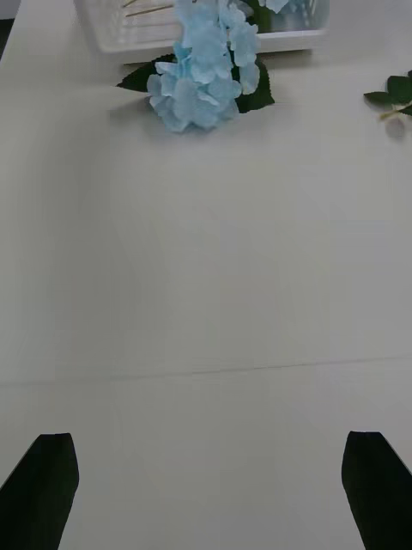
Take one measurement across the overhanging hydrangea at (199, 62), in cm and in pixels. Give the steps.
True size ~ 18.0 cm
Endpoints: (124, 80), (257, 50)
Size in pixels = sqrt((257 - 124)**2 + (80 - 50)**2) = 136 px
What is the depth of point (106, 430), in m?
0.299
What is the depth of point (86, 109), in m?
0.500
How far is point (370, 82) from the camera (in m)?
0.474
